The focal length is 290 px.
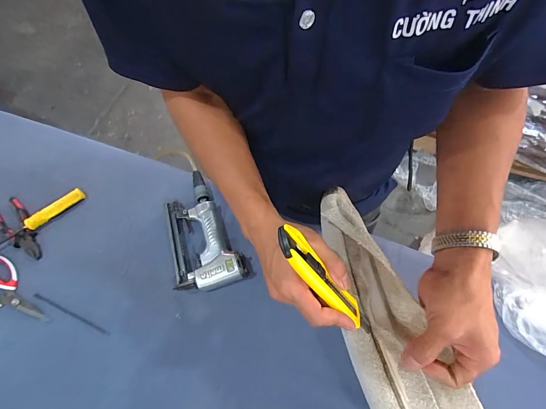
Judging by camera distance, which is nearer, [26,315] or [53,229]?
[26,315]

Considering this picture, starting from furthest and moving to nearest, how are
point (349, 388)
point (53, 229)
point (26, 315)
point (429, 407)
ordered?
point (53, 229) > point (26, 315) > point (349, 388) > point (429, 407)

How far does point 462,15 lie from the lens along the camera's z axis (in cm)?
19.3

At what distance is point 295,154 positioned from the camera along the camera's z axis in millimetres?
385

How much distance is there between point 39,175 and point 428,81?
0.791 m

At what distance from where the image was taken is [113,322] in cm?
53.6

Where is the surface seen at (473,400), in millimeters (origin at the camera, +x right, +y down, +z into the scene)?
(196, 192, 280)

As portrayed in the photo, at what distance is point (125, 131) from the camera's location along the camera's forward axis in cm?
162.7

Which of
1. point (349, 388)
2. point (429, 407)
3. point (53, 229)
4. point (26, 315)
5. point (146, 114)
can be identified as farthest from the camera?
point (146, 114)

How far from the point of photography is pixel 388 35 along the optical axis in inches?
7.98

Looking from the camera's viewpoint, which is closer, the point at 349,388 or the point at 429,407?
the point at 429,407

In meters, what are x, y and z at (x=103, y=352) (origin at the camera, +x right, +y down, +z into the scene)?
(-0.293, 0.257, 0.513)

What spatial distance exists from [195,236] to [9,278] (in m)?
0.344

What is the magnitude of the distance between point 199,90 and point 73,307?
45.7 centimetres

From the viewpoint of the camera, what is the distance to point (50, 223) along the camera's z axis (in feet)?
2.010

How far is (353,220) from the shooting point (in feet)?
1.244

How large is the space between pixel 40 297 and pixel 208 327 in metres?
0.315

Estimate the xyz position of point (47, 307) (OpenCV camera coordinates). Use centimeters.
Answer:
(-40.7, 18.6, 53.8)

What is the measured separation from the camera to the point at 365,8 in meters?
0.193

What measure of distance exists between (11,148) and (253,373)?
29.79 inches

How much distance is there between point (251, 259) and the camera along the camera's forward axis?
57.9 cm

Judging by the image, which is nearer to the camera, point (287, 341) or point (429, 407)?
point (429, 407)

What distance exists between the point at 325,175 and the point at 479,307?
22.6 centimetres
